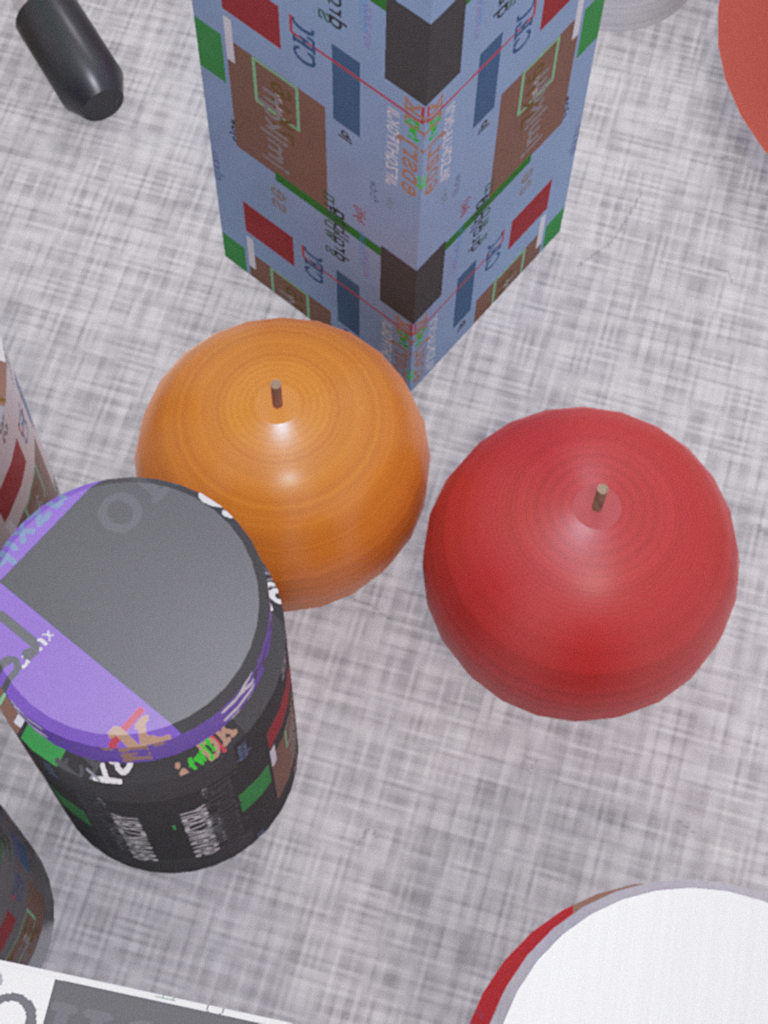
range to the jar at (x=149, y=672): 34.5cm.
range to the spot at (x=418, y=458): 43.5cm.
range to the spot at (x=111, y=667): 34.6cm.
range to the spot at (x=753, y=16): 52.7cm.
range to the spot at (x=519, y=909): 44.0cm.
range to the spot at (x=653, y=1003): 30.1cm.
